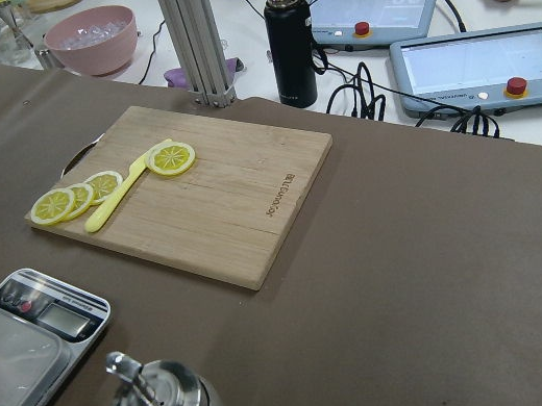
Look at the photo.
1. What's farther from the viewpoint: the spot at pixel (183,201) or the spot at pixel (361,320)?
spot at pixel (183,201)
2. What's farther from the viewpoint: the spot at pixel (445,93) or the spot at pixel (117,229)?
spot at pixel (445,93)
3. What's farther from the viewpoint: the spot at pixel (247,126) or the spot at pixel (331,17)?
spot at pixel (331,17)
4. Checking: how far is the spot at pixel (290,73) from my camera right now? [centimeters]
82.7
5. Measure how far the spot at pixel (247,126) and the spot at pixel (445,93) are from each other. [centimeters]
35.2
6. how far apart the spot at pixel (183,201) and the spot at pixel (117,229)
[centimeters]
8.3
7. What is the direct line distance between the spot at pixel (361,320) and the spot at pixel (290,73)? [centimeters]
50.1
